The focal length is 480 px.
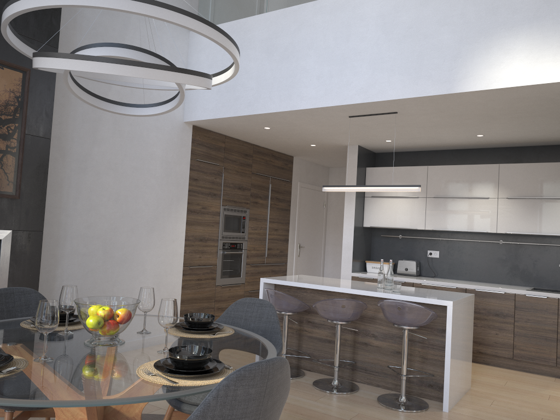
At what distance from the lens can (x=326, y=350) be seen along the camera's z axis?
4555 mm

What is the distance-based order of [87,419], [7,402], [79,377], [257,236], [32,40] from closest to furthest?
[7,402] → [79,377] → [87,419] → [32,40] → [257,236]

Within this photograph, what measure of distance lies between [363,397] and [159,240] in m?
2.66

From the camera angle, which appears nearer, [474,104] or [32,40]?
[32,40]

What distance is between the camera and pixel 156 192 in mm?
5210

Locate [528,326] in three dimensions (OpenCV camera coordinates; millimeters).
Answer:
(2596, 1219, 5064)

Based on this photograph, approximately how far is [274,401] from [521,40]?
3.33 meters

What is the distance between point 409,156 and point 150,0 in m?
5.26

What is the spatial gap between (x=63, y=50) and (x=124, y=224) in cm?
170

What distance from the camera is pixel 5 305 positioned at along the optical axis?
2.75m

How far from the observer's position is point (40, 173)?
379 cm

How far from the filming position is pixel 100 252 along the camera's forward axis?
4.64m

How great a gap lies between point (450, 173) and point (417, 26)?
7.55 feet

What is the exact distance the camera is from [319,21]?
15.2ft

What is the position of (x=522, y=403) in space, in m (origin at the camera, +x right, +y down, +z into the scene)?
(2.02, 1.62, 4.04)

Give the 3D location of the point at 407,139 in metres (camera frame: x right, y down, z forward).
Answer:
(1.52, -0.84, 5.77)

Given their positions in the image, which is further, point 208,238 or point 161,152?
point 208,238

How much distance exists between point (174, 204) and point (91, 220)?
42.3 inches

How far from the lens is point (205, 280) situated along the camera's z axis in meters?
5.89

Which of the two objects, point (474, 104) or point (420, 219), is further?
point (420, 219)

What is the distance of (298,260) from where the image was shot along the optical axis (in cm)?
772

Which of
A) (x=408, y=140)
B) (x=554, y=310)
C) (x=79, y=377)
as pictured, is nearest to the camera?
(x=79, y=377)

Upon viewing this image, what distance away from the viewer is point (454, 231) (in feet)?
19.9
